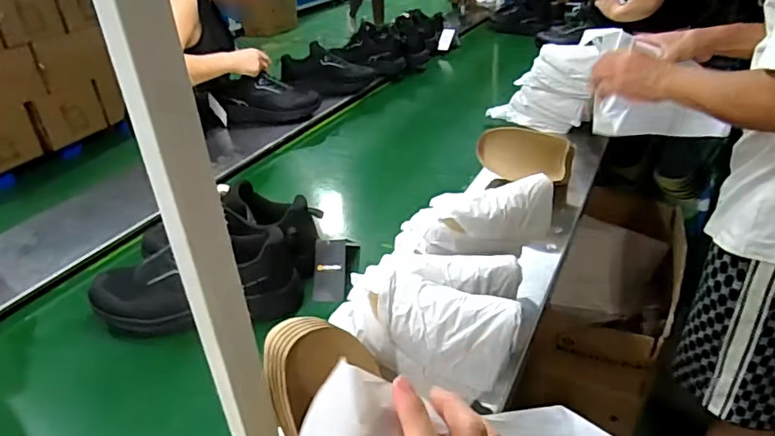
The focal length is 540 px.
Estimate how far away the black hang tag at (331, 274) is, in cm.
90.8
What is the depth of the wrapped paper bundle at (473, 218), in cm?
80.1
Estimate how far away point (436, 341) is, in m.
0.566
